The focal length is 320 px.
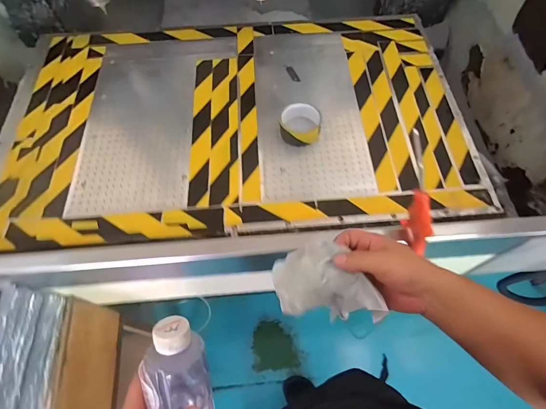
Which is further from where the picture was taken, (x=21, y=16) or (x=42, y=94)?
(x=21, y=16)

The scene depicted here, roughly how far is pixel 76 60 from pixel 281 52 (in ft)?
1.644

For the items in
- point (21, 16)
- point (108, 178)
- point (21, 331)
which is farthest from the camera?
point (21, 16)

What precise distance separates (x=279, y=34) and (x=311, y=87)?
0.200 m

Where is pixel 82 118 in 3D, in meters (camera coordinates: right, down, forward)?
(-0.419, -0.190, 0.725)

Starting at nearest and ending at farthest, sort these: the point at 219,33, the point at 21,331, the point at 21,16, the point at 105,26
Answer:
1. the point at 21,331
2. the point at 219,33
3. the point at 21,16
4. the point at 105,26

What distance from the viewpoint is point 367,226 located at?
0.603 meters

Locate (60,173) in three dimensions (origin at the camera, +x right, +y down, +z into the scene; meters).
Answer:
(-0.423, -0.061, 0.658)

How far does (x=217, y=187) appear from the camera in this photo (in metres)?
0.631

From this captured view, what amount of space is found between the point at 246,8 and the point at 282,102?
0.489 metres

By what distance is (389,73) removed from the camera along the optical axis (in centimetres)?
76.5

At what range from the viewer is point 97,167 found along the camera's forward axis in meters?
0.659

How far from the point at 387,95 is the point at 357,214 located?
31.8cm

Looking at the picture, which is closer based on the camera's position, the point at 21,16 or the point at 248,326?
the point at 21,16

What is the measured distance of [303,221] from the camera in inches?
23.45

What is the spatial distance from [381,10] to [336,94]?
2.149 feet

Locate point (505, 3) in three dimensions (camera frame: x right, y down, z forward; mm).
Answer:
(603, -523, 820)

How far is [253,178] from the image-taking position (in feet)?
2.095

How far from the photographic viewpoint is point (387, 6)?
111.3cm

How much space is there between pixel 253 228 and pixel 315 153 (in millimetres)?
205

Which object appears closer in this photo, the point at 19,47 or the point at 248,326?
the point at 19,47

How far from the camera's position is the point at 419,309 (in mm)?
364

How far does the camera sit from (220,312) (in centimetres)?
128.5
